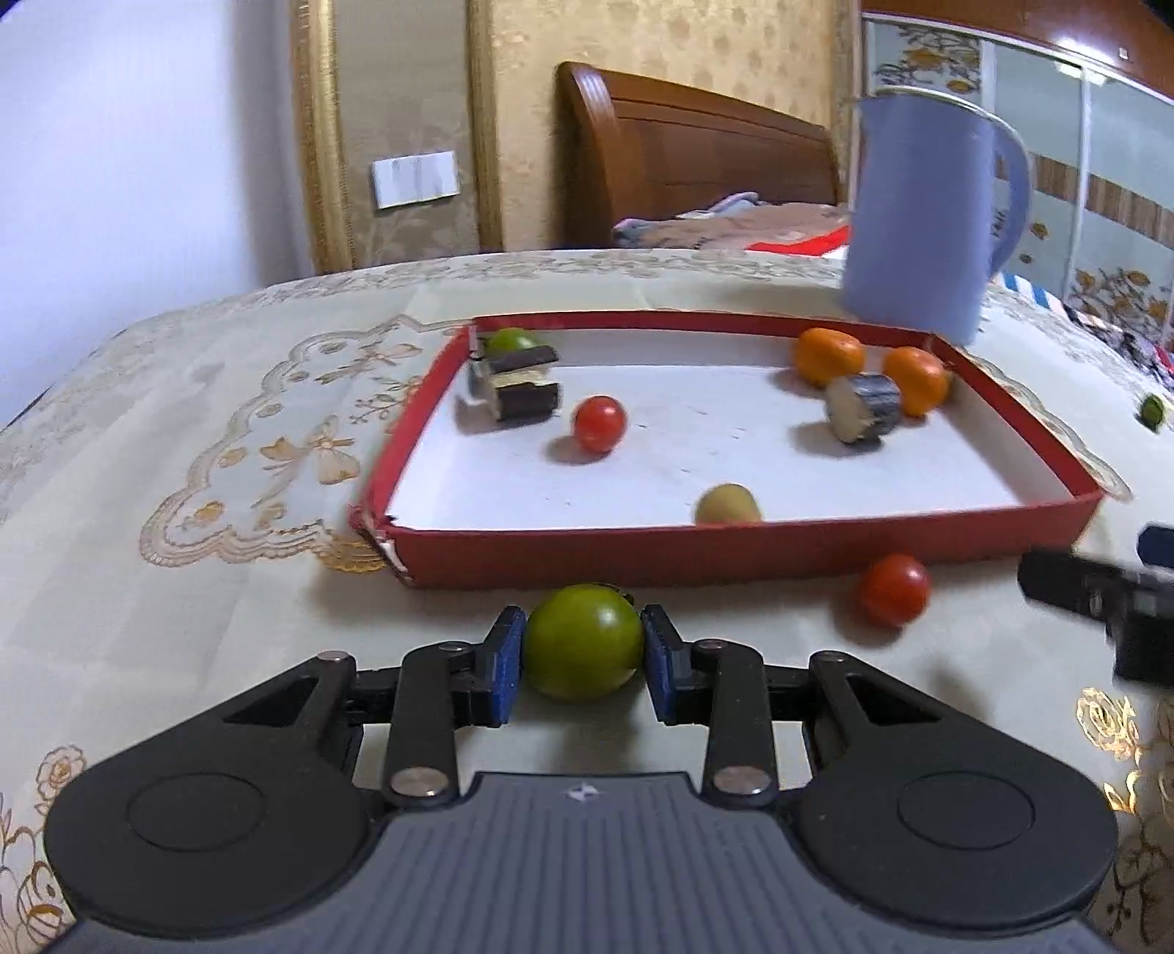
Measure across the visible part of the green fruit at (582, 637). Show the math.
Real size ≈ 3.0 cm
Opposite edges: (582, 584), (582, 699)
Apparent size = 699 − 584 = 115 px
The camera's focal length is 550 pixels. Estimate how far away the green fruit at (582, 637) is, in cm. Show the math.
Depth = focal length × real size ÷ apparent size = 550 × 3.0 ÷ 115 = 14.3 cm
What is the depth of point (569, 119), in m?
1.102
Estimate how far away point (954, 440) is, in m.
0.268
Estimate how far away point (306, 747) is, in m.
0.062
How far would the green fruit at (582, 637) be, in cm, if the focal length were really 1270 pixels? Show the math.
Depth = focal length × real size ÷ apparent size = 1270 × 3.0 ÷ 115 = 33.1 cm
